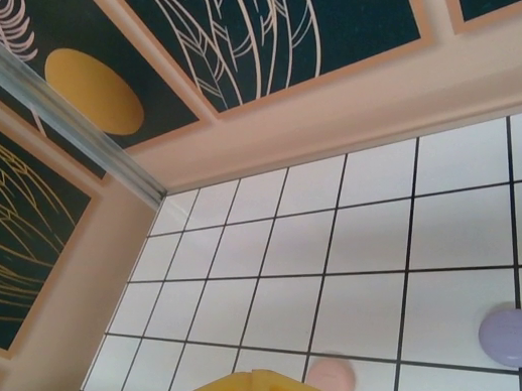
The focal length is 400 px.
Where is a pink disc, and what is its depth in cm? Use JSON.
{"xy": [332, 376], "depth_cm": 39.9}
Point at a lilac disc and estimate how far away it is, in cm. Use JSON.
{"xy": [515, 336], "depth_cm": 32.4}
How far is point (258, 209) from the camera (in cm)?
63.3
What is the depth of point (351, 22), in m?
0.452
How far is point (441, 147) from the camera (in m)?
0.490
